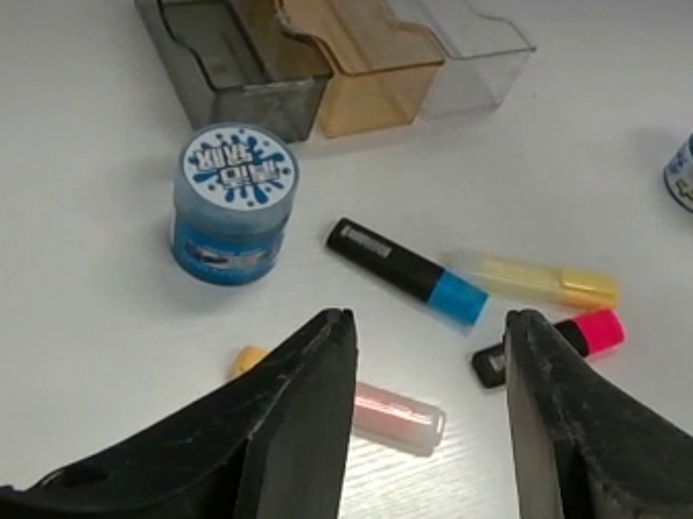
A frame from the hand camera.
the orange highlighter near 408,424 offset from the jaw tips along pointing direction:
11.4 cm
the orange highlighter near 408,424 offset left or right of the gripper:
left by 2.1 cm
